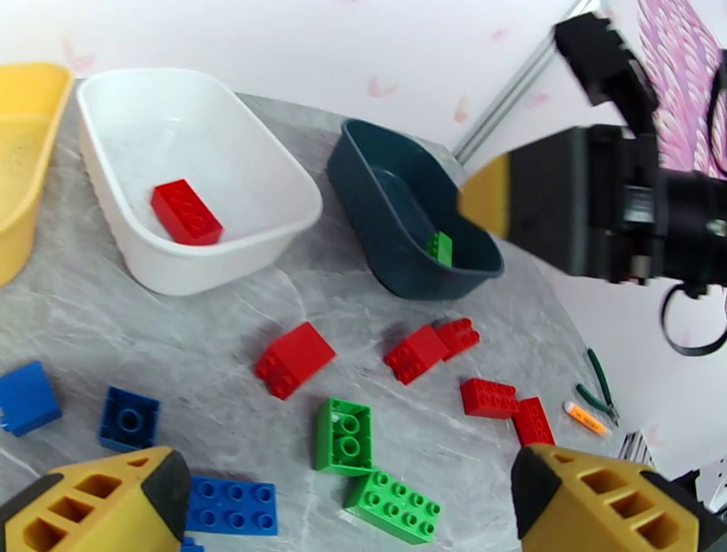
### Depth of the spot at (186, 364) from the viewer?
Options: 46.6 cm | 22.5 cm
22.5 cm

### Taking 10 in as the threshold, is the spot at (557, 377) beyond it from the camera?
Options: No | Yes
Yes

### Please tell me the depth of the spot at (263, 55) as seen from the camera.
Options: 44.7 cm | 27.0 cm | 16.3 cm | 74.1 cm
44.7 cm

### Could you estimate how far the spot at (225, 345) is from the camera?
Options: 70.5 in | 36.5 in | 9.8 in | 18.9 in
9.8 in

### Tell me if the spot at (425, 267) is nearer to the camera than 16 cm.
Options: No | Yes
No

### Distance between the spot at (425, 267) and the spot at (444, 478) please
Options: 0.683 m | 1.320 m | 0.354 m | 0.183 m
0.183 m

